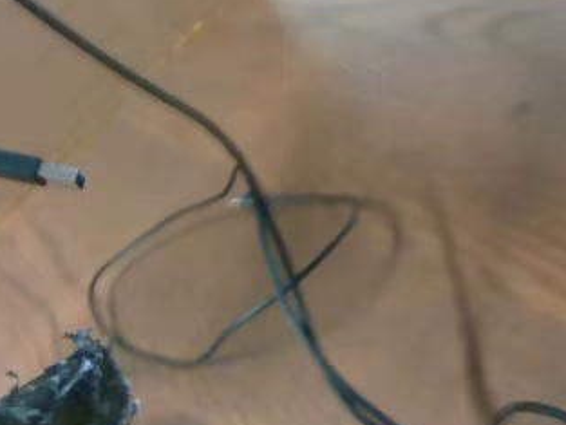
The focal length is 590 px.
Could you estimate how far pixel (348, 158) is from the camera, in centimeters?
Roughly 55.3 centimeters
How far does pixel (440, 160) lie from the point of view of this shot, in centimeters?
Roughly 47.6 centimeters
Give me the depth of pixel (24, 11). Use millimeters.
Roughly 887 millimeters
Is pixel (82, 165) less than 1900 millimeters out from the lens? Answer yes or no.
Yes
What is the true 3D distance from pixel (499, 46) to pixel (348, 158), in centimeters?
Roughly 17.9 centimeters
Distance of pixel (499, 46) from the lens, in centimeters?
Roughly 51.9 centimeters
